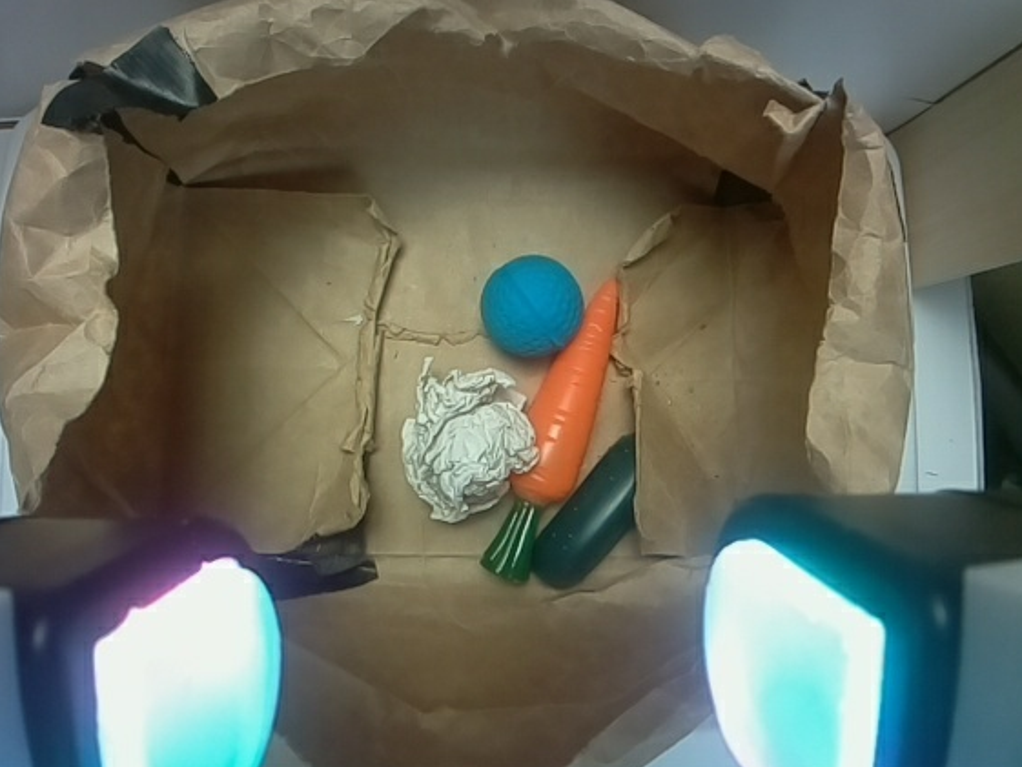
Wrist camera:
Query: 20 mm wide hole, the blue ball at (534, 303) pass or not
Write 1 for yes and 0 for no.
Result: 0
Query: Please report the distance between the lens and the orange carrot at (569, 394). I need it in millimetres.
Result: The camera sees the orange carrot at (569, 394) at a depth of 232 mm.
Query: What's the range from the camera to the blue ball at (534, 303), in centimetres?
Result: The blue ball at (534, 303) has a depth from the camera of 22.0 cm.
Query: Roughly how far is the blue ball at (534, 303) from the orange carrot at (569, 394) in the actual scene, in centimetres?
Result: The 3D distance between the blue ball at (534, 303) and the orange carrot at (569, 394) comes to 3.9 cm.
